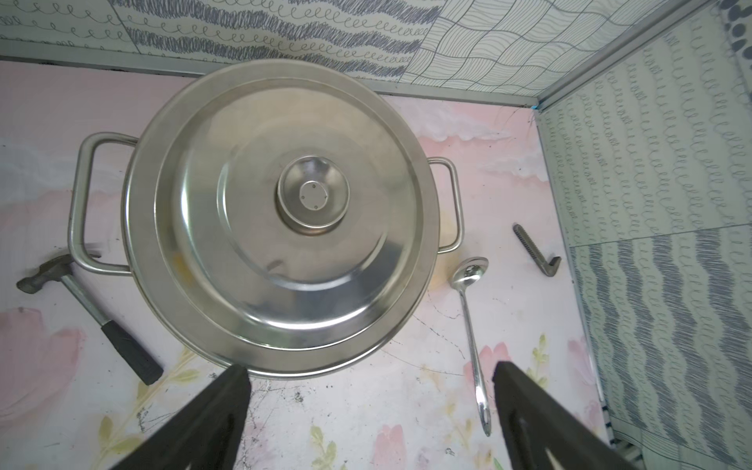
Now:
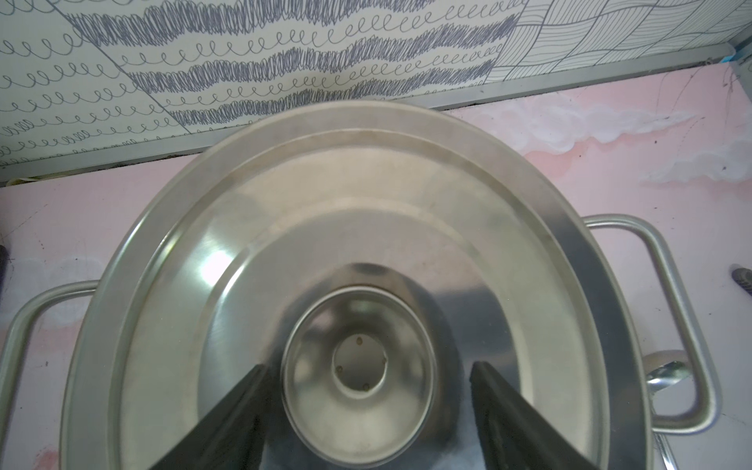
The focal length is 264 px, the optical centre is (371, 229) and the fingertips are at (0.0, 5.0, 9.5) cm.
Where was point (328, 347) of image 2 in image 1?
[297, 185]
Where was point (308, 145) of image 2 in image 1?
[286, 83]
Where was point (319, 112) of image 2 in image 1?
[295, 65]
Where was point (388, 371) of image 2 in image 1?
[327, 201]
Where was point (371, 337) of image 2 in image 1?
[320, 184]
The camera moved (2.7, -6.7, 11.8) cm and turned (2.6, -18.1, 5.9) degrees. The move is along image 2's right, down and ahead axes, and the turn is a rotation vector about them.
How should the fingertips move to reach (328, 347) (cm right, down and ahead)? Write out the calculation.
Same point in image 1: (297, 185)
Lens distortion: small, but non-square pixels can throw off triangulation
Depth ≈ 10.5 cm
Right of the camera ≈ -1.7 cm
Down from the camera ≈ 4.4 cm
From the fingertips = (right, down, depth) − fingertips = (-1.7, 4.4, 10.5) − (0.0, 5.0, 9.5) = (-1.7, -0.6, 1.0) cm
Would closing now pinch that exact spot? maybe
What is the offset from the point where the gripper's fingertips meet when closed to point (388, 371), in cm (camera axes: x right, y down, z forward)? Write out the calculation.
Same point in image 1: (327, 201)
Lens distortion: small, but non-square pixels can throw off triangulation
Depth ≈ 10.4 cm
Right of the camera ≈ 0.7 cm
Down from the camera ≈ 5.3 cm
From the fingertips = (right, down, depth) − fingertips = (0.7, 5.3, 10.4) − (0.0, 5.0, 9.5) = (0.7, 0.3, 0.9) cm
Would closing now pinch that exact spot? maybe
